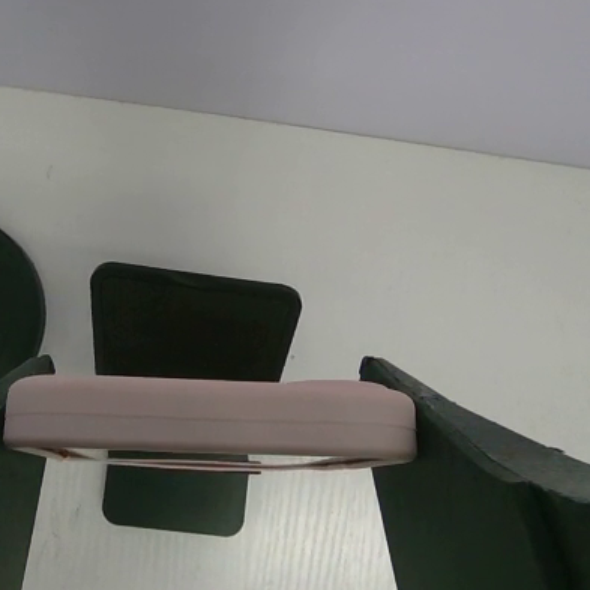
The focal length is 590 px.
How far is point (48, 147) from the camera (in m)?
0.327
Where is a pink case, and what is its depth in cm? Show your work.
Pixel: (346, 422)
Edges: (6, 420), (415, 428)
Size in pixels = sqrt((415 - 6)**2 + (428 - 420)**2) = 409 px
True size ~ 7.5 cm
Distance from the camera = focal length * true size / size in pixels = 590 * 7.5 / 409 = 10.8 cm
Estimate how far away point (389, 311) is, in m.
0.317
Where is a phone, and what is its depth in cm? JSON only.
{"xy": [162, 323], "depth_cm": 19.6}
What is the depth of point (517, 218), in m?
0.331
